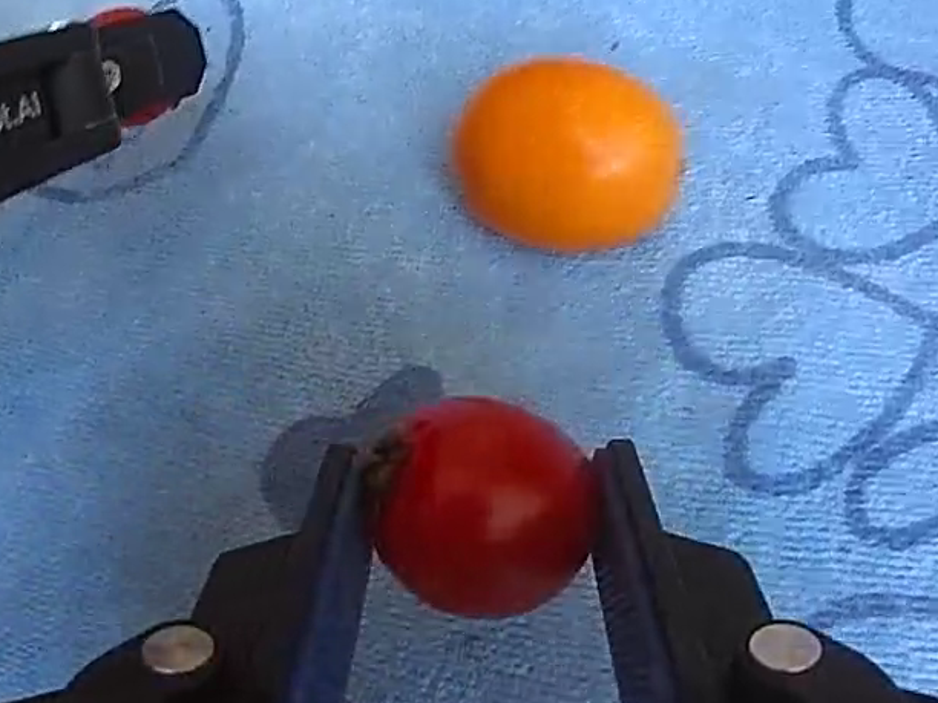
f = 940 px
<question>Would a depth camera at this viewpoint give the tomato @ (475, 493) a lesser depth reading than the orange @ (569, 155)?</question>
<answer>Yes</answer>
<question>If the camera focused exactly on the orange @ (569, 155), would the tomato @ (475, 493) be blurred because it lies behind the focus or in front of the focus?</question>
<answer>In front of the focus</answer>
